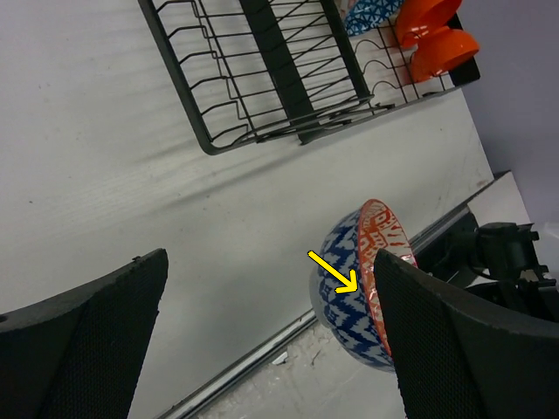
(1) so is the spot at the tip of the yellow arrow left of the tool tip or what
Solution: no
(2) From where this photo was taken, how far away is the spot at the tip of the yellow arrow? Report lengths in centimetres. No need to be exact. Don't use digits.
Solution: eighteen centimetres
